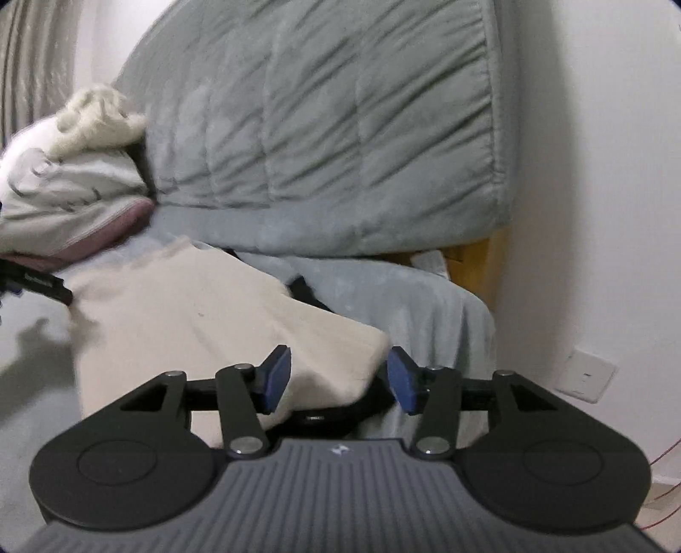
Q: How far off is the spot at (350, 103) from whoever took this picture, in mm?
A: 276 mm, roughly.
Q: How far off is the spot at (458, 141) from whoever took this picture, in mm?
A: 243 mm, roughly.
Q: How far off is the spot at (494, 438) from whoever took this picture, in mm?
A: 54 mm, roughly.
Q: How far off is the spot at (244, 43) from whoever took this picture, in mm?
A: 341 mm, roughly.
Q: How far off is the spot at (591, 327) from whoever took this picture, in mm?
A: 331 mm, roughly.
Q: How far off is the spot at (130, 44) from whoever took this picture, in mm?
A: 1199 mm, roughly.
